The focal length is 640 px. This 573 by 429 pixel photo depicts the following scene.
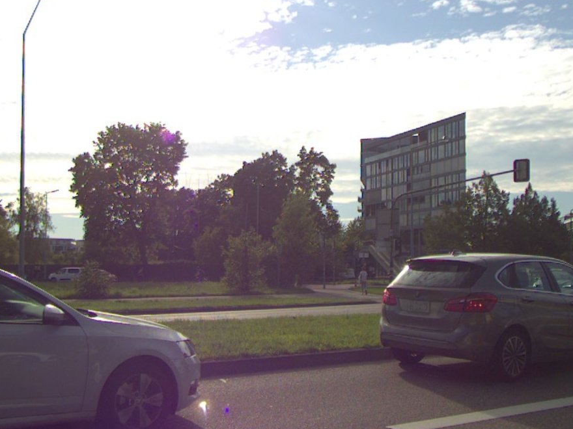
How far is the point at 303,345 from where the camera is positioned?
9243 millimetres

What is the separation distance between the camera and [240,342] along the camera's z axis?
29.6 feet

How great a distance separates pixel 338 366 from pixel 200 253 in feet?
217

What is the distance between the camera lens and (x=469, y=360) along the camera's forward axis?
9358 millimetres

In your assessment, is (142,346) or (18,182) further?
(18,182)

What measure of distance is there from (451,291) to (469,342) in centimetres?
63

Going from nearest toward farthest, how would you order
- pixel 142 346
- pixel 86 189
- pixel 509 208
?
pixel 142 346 → pixel 86 189 → pixel 509 208

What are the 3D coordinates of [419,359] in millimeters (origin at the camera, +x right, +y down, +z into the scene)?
(1864, 1997, 9356)

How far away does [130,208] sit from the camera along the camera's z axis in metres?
76.8

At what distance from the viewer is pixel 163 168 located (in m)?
77.6

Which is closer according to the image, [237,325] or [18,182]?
[237,325]

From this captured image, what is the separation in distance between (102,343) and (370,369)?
472 cm

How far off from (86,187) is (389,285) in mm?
72565

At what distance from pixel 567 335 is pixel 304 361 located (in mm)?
3533

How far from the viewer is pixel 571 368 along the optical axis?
9.16 m

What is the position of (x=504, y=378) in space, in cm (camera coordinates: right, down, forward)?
(263, 194, 818)

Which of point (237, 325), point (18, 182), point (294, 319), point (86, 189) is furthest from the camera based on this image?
point (86, 189)

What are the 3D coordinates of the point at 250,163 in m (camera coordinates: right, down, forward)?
(-4.63, -6.02, 79.95)

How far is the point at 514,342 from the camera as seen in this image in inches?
335

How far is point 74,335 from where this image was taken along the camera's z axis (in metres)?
4.74

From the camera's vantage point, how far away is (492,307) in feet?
27.0

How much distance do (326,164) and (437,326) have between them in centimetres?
7172

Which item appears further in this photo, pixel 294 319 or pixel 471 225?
pixel 471 225
